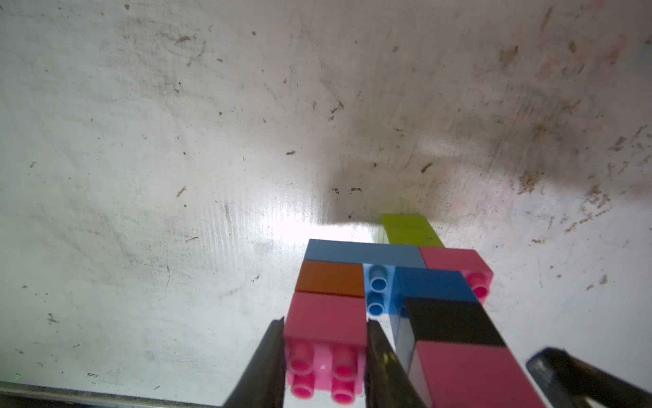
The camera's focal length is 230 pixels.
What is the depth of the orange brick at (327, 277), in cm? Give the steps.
Real size ≈ 3.2 cm
Edges: (299, 275), (363, 281)
Size in pixels = √((363 − 299)² + (281 − 275)²) = 64 px
Depth = focal length × real size / size in pixels = 230 × 3.2 / 64 = 11.5 cm
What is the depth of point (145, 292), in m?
0.20
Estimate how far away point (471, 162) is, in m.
0.15
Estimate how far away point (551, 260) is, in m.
0.18
